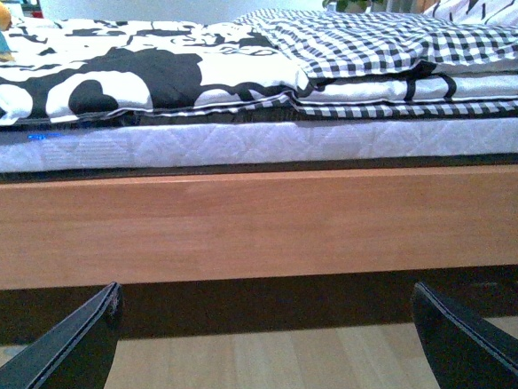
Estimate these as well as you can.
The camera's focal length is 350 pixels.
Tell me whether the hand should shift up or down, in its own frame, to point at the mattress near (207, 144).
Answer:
Down.
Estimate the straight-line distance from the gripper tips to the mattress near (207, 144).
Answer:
394mm.
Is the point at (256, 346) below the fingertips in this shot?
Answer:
Yes.
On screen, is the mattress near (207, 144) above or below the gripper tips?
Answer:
Above.
